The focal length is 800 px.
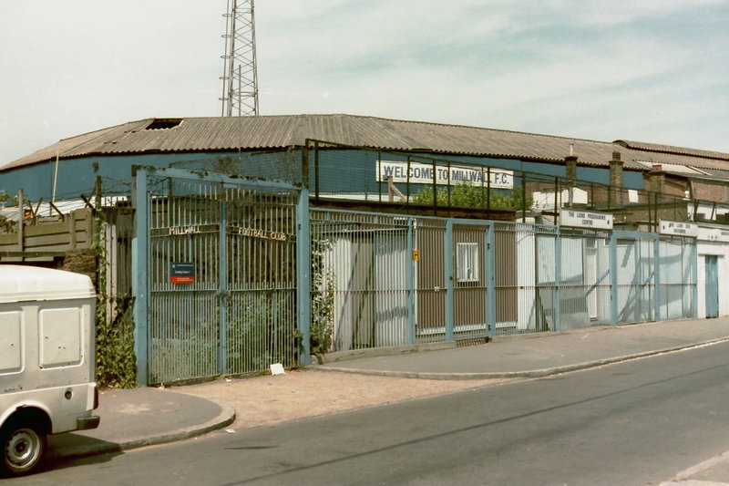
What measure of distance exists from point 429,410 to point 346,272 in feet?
20.0

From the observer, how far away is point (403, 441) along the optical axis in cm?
912

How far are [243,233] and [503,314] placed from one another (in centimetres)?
946

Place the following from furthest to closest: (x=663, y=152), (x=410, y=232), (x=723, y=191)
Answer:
(x=663, y=152) > (x=723, y=191) > (x=410, y=232)

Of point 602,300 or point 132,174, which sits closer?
point 132,174

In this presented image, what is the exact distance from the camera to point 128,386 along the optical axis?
12.8 metres

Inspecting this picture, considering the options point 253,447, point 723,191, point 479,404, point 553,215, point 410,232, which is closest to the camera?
point 253,447

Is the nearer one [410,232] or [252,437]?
[252,437]

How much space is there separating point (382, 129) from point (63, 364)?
156ft

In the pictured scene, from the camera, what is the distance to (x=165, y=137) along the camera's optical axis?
52.4 m

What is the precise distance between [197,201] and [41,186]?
47386 millimetres

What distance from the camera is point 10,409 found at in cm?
759

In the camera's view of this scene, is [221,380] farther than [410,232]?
No

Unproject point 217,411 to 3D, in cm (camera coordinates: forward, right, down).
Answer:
(1106, -204, 233)

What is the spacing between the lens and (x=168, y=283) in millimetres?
13469

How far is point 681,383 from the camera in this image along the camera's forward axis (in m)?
13.7

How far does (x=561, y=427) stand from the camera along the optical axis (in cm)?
980

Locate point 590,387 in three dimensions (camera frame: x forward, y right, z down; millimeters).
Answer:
(13445, 3792, 2436)

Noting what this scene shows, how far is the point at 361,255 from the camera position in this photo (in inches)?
687

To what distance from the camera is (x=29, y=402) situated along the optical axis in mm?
7781

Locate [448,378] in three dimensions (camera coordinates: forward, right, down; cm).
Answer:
(1504, 159, 255)

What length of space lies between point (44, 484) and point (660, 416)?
7.49 meters

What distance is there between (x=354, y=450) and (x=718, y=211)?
136 feet
